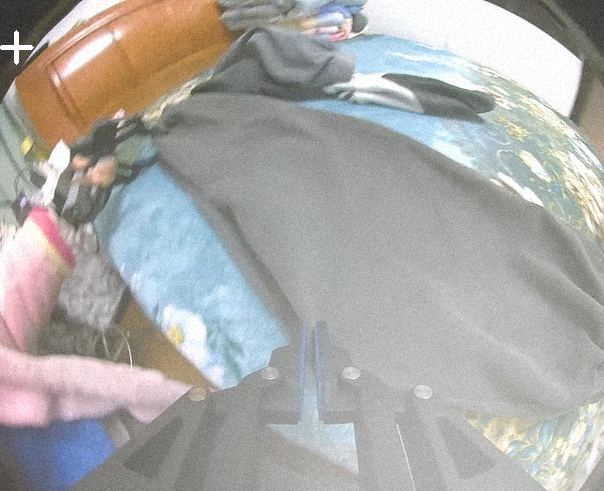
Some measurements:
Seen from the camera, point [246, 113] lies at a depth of 0.252 m.
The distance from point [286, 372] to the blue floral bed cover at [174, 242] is 0.215 m.
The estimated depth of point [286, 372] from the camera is 0.078 m.
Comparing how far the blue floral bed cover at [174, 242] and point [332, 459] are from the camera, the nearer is point [332, 459].
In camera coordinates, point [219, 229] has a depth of 0.211 m.
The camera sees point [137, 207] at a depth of 0.273 m.
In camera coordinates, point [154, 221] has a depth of 0.251 m.
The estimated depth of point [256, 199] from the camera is 0.196 m.
